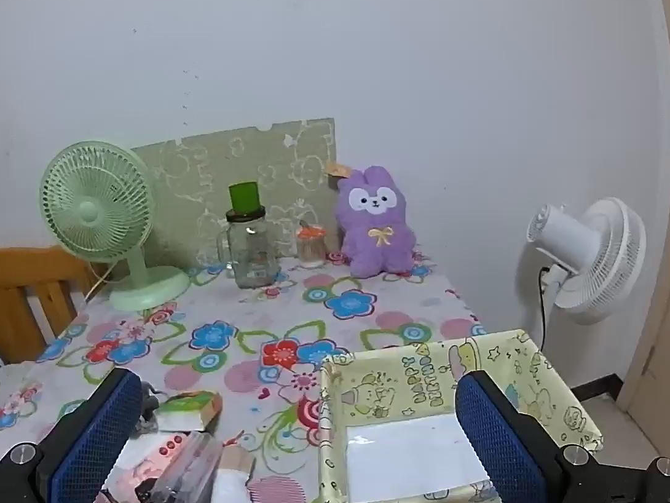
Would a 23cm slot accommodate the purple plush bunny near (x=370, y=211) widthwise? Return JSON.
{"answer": true}

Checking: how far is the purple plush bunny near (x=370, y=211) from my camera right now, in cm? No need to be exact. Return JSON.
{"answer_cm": 68}

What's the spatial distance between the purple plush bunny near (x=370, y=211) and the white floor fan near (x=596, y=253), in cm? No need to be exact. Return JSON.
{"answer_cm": 50}

